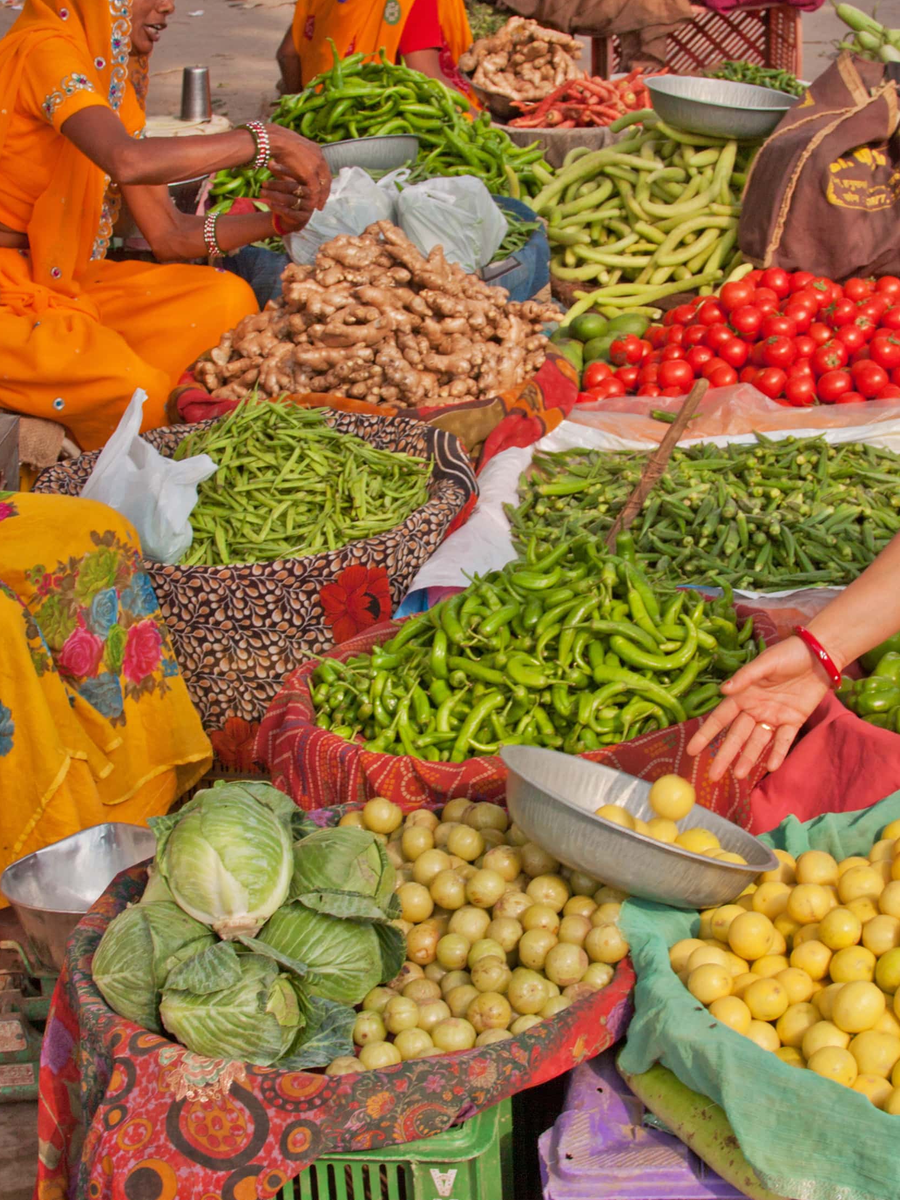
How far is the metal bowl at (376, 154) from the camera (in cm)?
590.6
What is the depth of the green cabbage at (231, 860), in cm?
258.4
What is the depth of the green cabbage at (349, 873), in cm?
271.5
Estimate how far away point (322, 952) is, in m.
2.611
